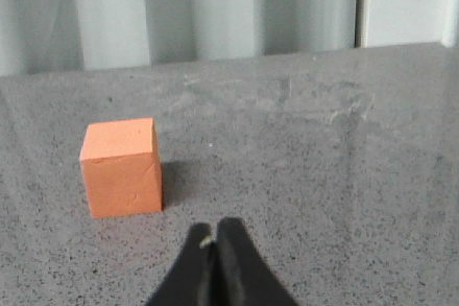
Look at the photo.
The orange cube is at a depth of 41.8 centimeters.
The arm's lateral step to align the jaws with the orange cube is 7.9 centimeters left.
